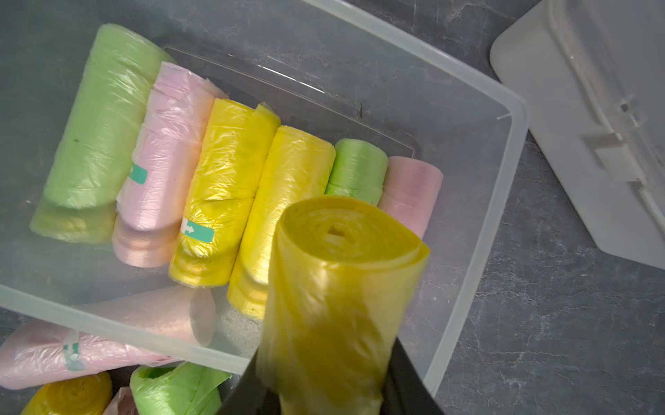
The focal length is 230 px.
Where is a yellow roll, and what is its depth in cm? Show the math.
Pixel: (301, 156)
Edge pixels: (248, 315), (309, 134)
Apparent size = √((309 - 248)² + (315 - 134)²) = 191 px
True size ≈ 13.1 cm
Depth = focal length · true size / apparent size = 230 · 13.1 / 191 = 15.8 cm
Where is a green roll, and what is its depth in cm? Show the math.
Pixel: (74, 215)
Edge pixels: (65, 240), (139, 35)
Apparent size = √((139 - 65)² + (240 - 35)²) = 218 px
True size ≈ 14.0 cm
Depth = focal length · true size / apparent size = 230 · 14.0 / 218 = 14.8 cm
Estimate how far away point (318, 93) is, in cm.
21.7
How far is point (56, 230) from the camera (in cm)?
15.6
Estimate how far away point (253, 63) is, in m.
0.210
